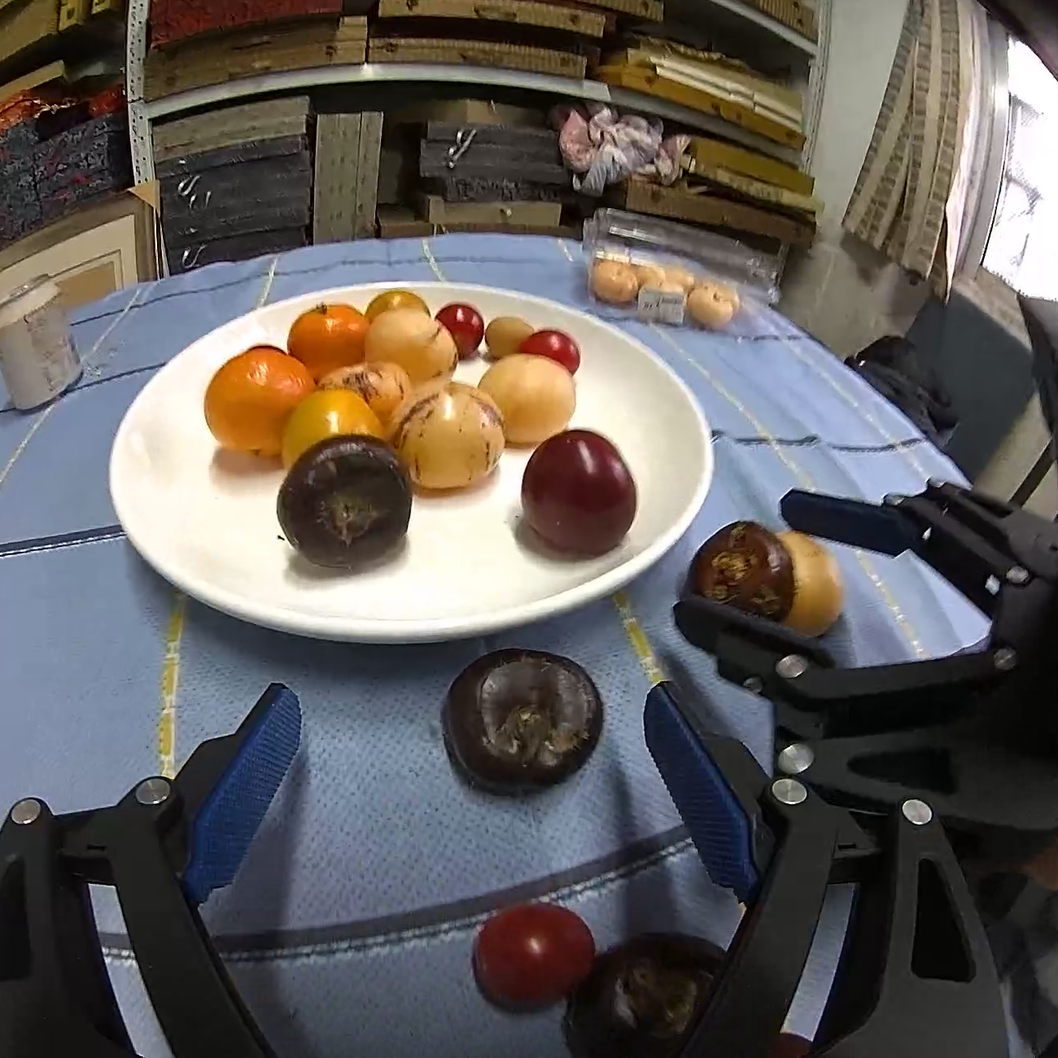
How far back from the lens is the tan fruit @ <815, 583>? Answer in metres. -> 0.152
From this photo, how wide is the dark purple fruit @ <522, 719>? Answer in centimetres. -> 4.2
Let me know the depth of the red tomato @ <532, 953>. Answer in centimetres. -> 8.2
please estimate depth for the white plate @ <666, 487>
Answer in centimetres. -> 18.1
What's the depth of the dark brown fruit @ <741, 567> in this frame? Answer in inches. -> 6.0
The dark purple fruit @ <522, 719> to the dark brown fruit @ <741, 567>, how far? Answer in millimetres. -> 92
